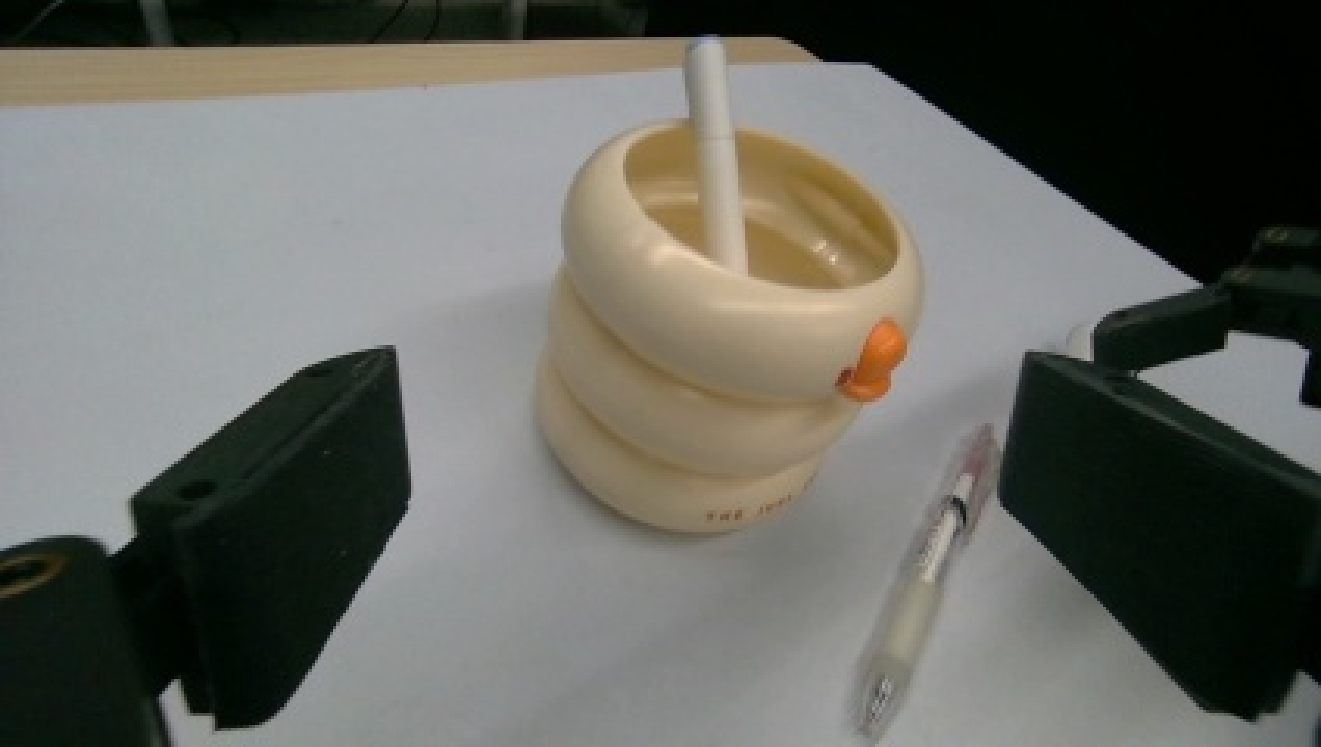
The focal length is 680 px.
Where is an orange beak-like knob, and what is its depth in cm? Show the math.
Pixel: (864, 381)
Edges: (853, 397), (900, 331)
Size in pixels = √((900 - 853)² + (397 - 331)²) = 81 px
True size ≈ 2.0 cm
Distance = focal length · true size / size in pixels = 680 · 2.0 / 81 = 16.8 cm
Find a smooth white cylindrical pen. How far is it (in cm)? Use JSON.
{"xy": [702, 63], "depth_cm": 18.8}
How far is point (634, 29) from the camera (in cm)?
209.6
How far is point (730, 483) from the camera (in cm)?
19.6
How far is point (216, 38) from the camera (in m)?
1.515
